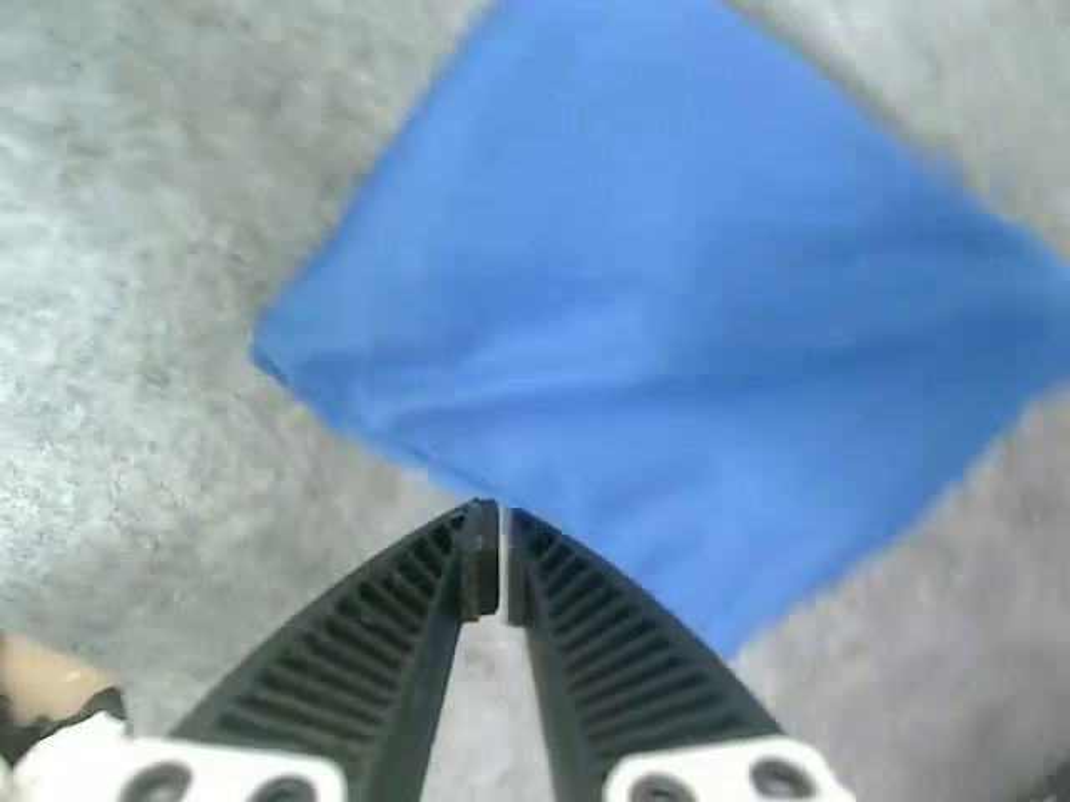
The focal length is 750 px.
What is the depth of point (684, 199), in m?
0.205
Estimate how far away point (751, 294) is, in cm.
21.1
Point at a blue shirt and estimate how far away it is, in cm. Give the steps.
Position in the image: (669, 335)
Endpoints: (405, 126), (927, 502)
Size in pixels = √((927 − 405)² + (502 − 126)²) = 643 px
Real size ≈ 18.6 cm
Distance = focal length × real size / size in pixels = 750 × 18.6 / 643 = 21.7 cm
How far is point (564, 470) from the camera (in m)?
0.227
